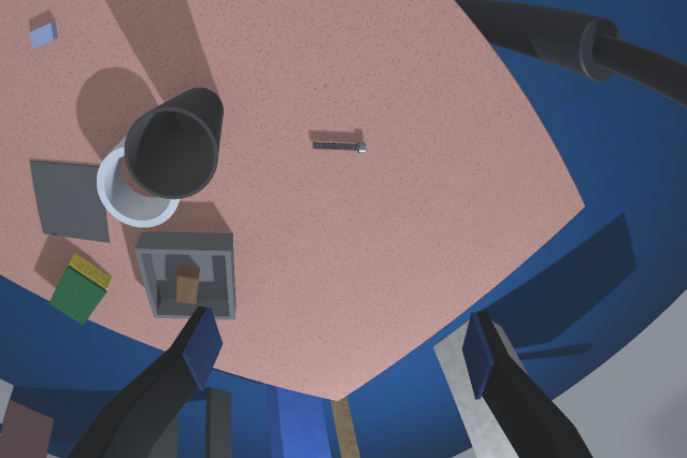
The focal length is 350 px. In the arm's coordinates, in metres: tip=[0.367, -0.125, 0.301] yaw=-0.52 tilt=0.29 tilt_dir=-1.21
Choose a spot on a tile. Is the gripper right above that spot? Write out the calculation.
Tile: pixel (69, 200)
Going straight down, the gripper lands at: (297, 118)
Offset right in the picture ≈ -0.296 m
Offset up in the picture ≈ -0.041 m
Picture right, in the arm's axes = (cos(yaw), sin(yaw)) = (cos(-0.52), sin(-0.52)) = (0.868, -0.497)
Picture up, in the arm's axes = (-sin(yaw), cos(yaw)) = (0.497, 0.868)
Move = offset right · picture right + offset up · picture up = -0.296 · (0.868, -0.497) + (-0.041) · (0.497, 0.868) = (-0.277, 0.112) m
Goal = tip + move = (0.367, -0.125) + (-0.277, 0.112) = (0.090, -0.013) m
Distance to move = √((-0.277)² + 0.112²) = 0.299 m
Lined up (within 0.02 m)? 0.299 ≥ 0.02, so no
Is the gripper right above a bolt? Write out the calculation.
Bolt: pixel (342, 146)
Going straight down, the gripper lands at: (297, 118)
Offset right in the picture ≈ 0.045 m
Offset up in the picture ≈ -0.034 m
Picture right, in the arm's axes = (cos(yaw), sin(yaw)) = (cos(-0.52), sin(-0.52)) = (0.868, -0.497)
Picture up, in the arm's axes = (-sin(yaw), cos(yaw)) = (0.497, 0.868)
Move = offset right · picture right + offset up · picture up = 0.045 · (0.868, -0.497) + (-0.034) · (0.497, 0.868) = (0.022, -0.052) m
Goal = tip + move = (0.367, -0.125) + (0.022, -0.052) = (0.389, -0.177) m
Distance to move = √(0.022² + (-0.052)²) = 0.056 m
Lined up (within 0.02 m)? 0.056 ≥ 0.02, so no
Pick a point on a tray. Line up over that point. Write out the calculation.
Tray: pixel (169, 265)
Going straight down, the gripper lands at: (297, 118)
Offset right in the picture ≈ -0.193 m
Offset up in the picture ≈ -0.166 m
Picture right, in the arm's axes = (cos(yaw), sin(yaw)) = (cos(-0.52), sin(-0.52)) = (0.868, -0.497)
Picture up, in the arm's axes = (-sin(yaw), cos(yaw)) = (0.497, 0.868)
Move = offset right · picture right + offset up · picture up = -0.193 · (0.868, -0.497) + (-0.166) · (0.497, 0.868) = (-0.250, -0.048) m
Goal = tip + move = (0.367, -0.125) + (-0.250, -0.048) = (0.117, -0.173) m
Distance to move = √((-0.250)² + (-0.048)²) = 0.255 m
Already lined up (within 0.02 m)? 0.255 ≥ 0.02, so no
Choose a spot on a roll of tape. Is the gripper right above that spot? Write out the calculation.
Roll of tape: pixel (128, 198)
Going straight down, the gripper lands at: (297, 118)
Offset right in the picture ≈ -0.202 m
Offset up in the picture ≈ -0.050 m
Picture right, in the arm's axes = (cos(yaw), sin(yaw)) = (cos(-0.52), sin(-0.52)) = (0.868, -0.497)
Picture up, in the arm's axes = (-sin(yaw), cos(yaw)) = (0.497, 0.868)
Move = offset right · picture right + offset up · picture up = -0.202 · (0.868, -0.497) + (-0.050) · (0.497, 0.868) = (-0.200, 0.057) m
Goal = tip + move = (0.367, -0.125) + (-0.200, 0.057) = (0.167, -0.068) m
Distance to move = √((-0.200)² + 0.057²) = 0.208 m
Lined up (within 0.02 m)? 0.208 ≥ 0.02, so no
